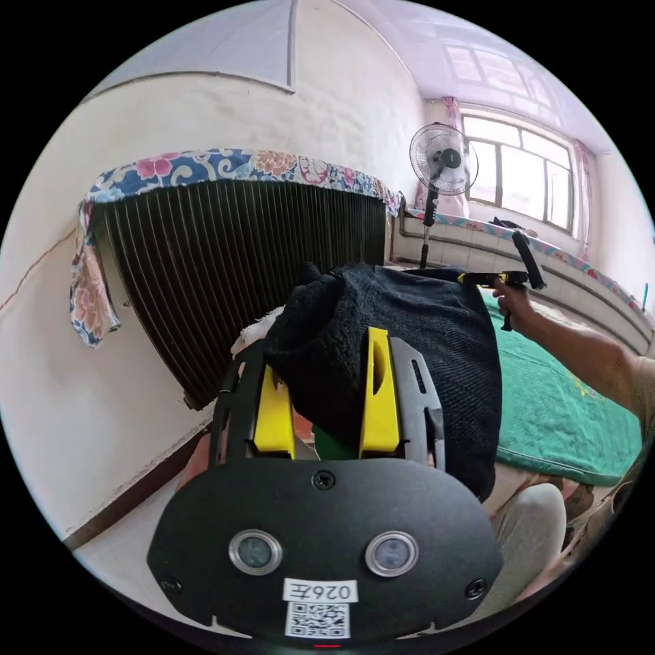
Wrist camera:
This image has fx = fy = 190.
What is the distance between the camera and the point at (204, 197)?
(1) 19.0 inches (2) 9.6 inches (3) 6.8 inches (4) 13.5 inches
4

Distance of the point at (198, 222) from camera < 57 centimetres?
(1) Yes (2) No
1

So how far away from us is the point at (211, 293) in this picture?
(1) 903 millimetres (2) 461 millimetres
2

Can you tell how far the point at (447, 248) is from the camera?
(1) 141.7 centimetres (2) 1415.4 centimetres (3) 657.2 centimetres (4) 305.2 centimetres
1

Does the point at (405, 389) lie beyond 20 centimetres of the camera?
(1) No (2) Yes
1

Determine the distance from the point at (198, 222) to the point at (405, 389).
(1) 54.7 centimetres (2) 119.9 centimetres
1

